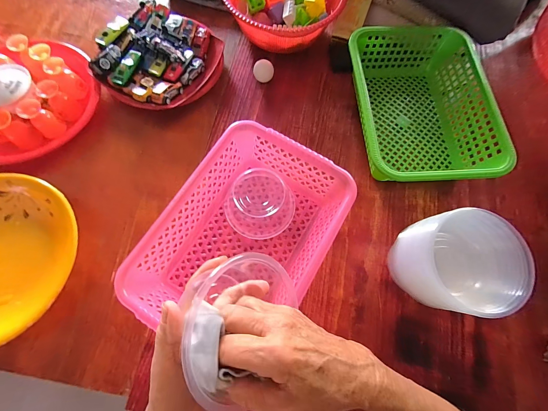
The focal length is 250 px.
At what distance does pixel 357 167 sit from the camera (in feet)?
1.496

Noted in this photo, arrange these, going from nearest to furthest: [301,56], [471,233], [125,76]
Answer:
[471,233] → [125,76] → [301,56]

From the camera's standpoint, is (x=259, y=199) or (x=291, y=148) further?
(x=259, y=199)

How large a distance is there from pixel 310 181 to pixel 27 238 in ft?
1.496

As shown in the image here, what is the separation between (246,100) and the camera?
1.629 ft

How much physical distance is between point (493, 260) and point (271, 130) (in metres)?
0.333

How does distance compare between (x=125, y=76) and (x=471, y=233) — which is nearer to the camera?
(x=471, y=233)

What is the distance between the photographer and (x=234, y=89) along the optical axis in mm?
501

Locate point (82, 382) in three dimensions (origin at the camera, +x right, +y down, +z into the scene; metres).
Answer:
(-0.263, 0.244, 0.346)

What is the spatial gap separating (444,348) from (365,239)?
0.188m

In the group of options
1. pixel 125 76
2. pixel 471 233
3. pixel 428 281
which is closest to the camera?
pixel 428 281

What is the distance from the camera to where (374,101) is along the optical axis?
496 mm

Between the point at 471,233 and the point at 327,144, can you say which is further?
the point at 327,144

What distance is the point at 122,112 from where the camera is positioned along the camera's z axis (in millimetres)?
457

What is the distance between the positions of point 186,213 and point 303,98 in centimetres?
31.7

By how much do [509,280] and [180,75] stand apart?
0.563 meters

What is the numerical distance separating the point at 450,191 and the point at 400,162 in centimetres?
10.0

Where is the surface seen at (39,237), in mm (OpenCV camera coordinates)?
(-368, 50, 395)

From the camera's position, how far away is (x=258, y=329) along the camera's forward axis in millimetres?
190

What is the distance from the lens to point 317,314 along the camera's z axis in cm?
38.0

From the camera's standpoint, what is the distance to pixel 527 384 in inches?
13.97

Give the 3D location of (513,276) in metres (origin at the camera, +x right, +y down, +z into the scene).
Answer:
(0.265, 0.079, 0.279)

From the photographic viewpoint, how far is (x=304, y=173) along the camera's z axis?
40.4cm
